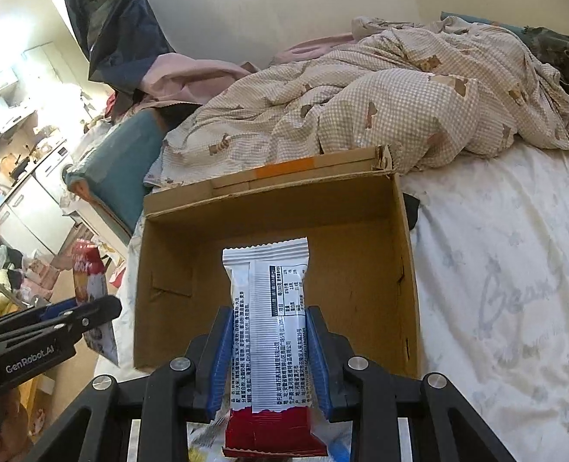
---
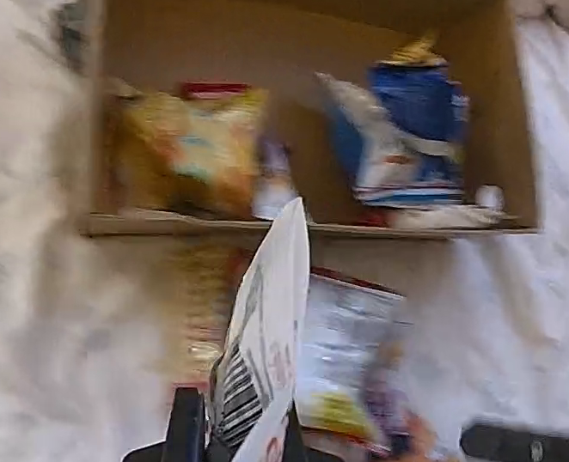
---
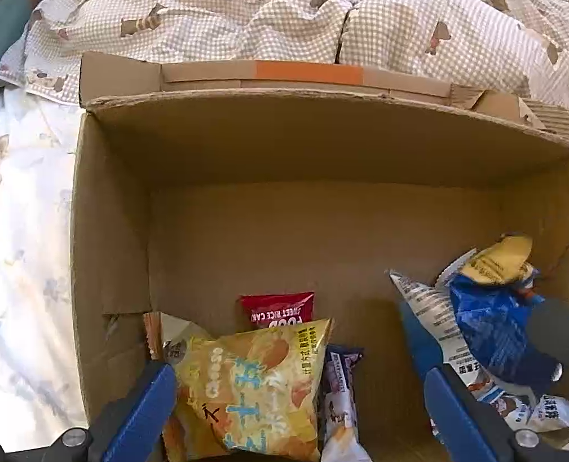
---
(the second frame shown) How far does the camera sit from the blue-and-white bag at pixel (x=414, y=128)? Around 298 mm.
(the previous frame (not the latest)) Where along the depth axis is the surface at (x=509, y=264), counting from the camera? 395 mm, roughly.
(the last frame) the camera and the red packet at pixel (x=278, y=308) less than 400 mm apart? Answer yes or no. Yes.
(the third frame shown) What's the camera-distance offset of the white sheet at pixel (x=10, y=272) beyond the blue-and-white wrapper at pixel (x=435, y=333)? 55 mm.
